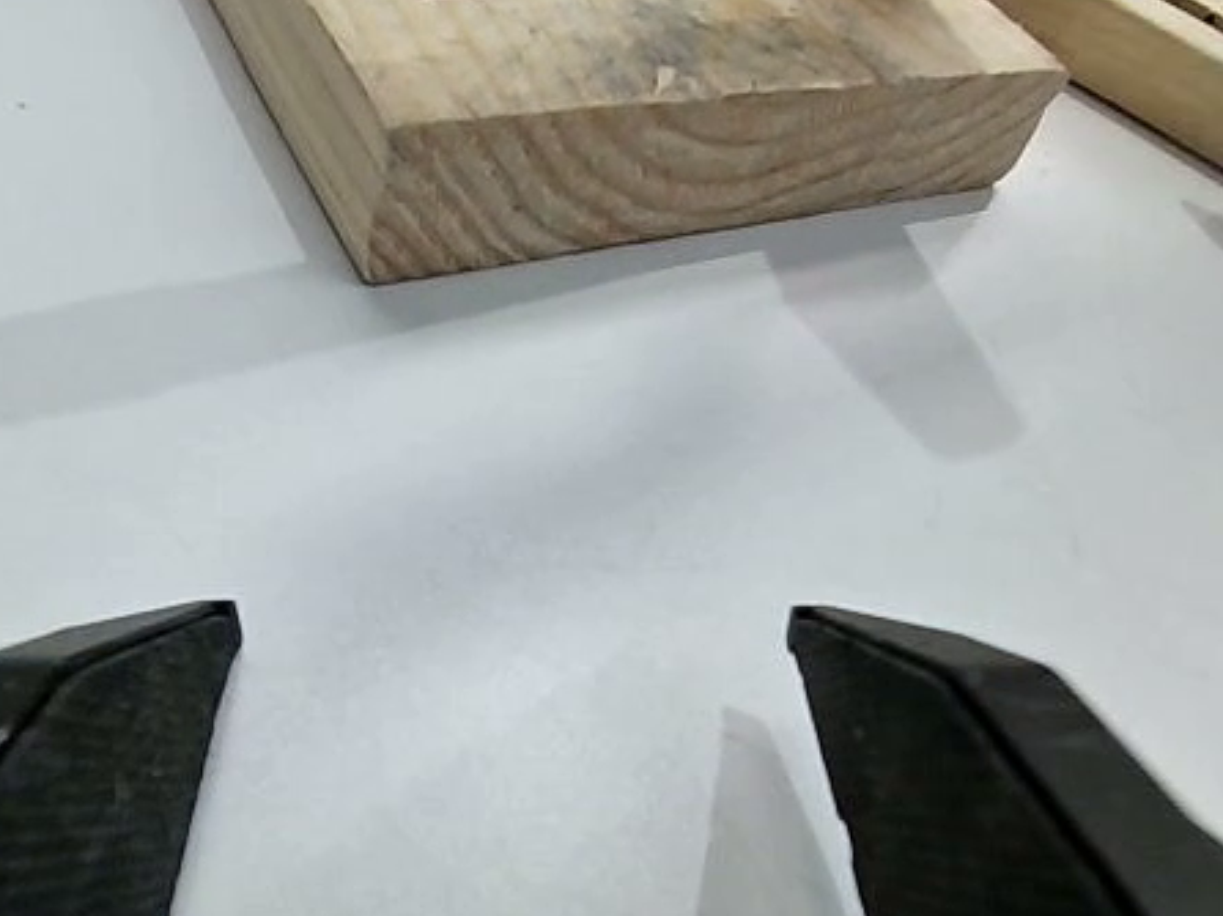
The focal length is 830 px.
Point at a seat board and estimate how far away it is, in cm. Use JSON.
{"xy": [648, 50], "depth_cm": 13.9}
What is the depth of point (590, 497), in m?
0.124
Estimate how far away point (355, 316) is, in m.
0.134
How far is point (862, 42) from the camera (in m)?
0.156
